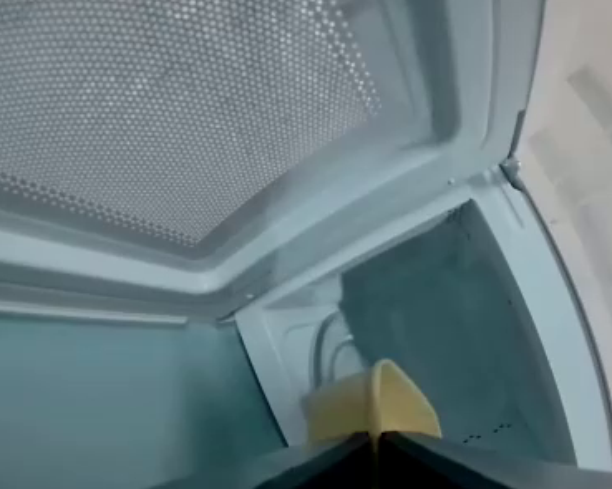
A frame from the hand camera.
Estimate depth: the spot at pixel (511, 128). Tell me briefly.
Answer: Roughly 99 millimeters from the viewpoint.
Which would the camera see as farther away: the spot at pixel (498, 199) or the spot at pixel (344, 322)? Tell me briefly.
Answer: The spot at pixel (344, 322).
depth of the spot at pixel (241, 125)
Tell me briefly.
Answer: Looks like 94 millimeters.
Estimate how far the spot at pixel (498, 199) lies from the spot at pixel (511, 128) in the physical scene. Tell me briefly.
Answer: Straight line: 50 millimeters.
